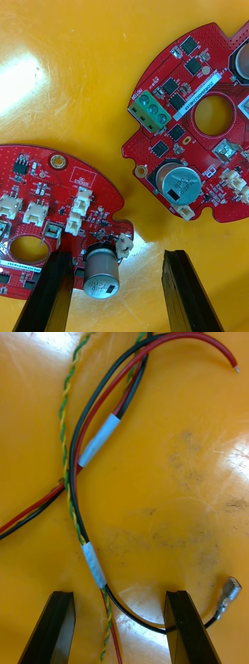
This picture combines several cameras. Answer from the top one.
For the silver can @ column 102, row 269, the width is 0.015 m.
